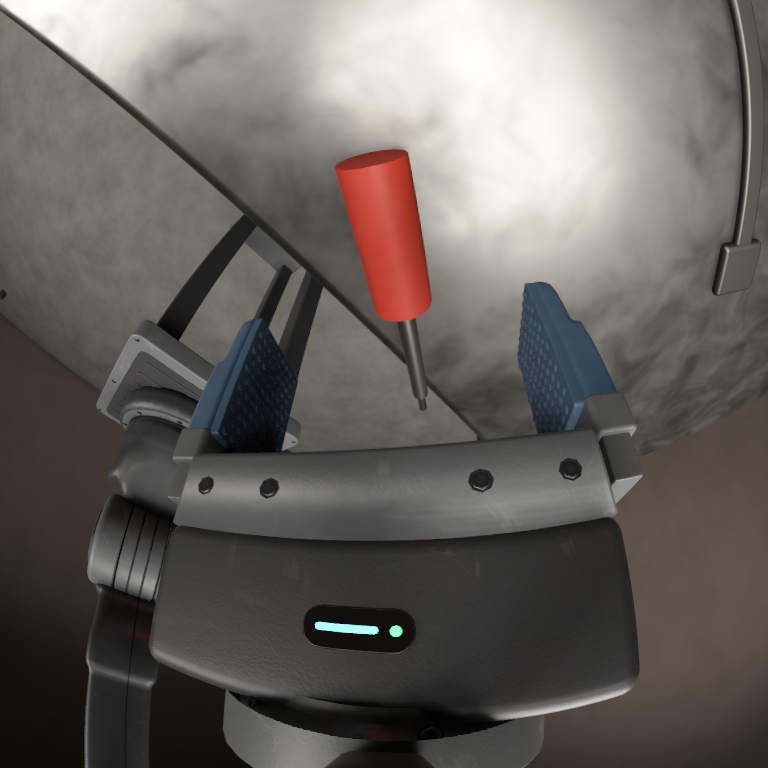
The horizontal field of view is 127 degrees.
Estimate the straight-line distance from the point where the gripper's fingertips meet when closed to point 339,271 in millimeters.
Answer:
102

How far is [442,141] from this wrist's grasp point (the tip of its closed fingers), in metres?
0.110

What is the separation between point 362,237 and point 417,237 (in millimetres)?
28

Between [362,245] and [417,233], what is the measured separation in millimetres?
28

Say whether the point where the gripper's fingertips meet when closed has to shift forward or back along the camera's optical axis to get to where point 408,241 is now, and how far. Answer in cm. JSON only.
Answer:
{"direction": "forward", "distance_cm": 3.0}

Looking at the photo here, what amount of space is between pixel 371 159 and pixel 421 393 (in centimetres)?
17.3

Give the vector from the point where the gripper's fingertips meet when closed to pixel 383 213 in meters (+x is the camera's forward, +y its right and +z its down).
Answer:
(0.016, -0.005, -0.060)

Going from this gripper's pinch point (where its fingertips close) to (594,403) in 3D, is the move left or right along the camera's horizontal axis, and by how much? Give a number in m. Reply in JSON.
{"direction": "right", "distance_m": 0.045}

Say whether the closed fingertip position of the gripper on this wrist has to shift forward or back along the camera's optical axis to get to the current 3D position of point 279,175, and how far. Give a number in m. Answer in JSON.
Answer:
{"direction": "forward", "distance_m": 0.030}

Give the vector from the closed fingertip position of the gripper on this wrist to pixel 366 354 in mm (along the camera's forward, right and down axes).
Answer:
(1390, -82, -112)

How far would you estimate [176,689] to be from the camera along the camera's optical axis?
1.325 metres

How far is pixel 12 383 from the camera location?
1264 millimetres

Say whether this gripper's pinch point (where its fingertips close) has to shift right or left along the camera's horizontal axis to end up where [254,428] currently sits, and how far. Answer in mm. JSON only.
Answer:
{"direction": "left", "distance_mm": 48}

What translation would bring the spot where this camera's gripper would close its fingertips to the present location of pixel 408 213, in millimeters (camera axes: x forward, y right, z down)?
(21, 7, -63)

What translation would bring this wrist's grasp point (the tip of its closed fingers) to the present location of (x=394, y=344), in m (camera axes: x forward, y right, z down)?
(0.128, 0.003, -0.012)

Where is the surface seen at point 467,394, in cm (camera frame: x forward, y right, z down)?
(30.1, 7.4, 0.9)

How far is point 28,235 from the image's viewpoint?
91.2 cm

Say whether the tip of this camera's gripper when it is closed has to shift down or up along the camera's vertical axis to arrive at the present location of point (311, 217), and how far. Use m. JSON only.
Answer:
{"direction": "up", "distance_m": 0.078}

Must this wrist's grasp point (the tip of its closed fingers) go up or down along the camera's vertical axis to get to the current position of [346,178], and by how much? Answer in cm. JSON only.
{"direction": "up", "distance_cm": 7.4}

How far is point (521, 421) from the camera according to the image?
0.332 metres
